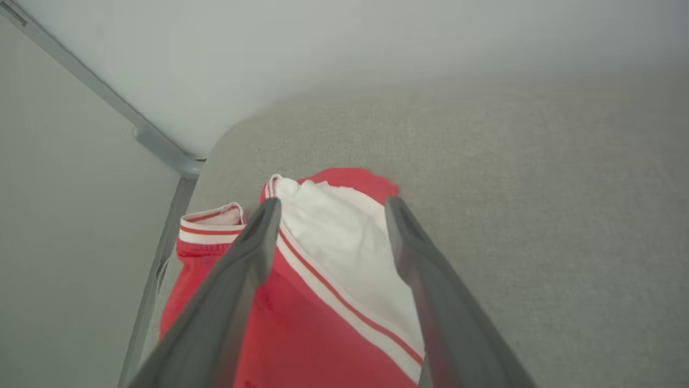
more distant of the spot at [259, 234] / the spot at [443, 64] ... The spot at [443, 64]
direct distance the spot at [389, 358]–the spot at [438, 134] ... 21.2 centimetres
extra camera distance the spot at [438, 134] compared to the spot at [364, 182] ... 5.3 centimetres
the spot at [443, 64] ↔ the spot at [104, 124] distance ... 65.9 centimetres
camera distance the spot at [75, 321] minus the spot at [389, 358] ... 29.2 centimetres
